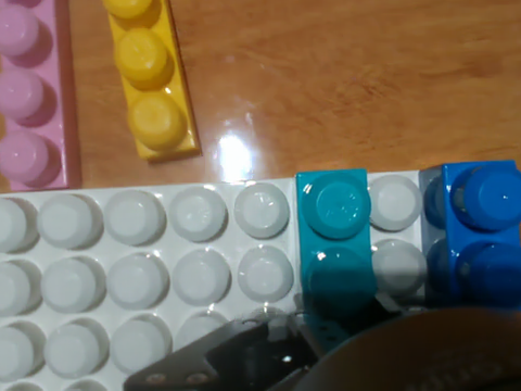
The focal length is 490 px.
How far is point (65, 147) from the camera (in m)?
0.265
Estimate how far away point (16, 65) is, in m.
0.256
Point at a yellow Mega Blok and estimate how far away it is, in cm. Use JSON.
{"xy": [147, 52], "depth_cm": 24.3}
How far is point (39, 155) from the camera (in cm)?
24.6
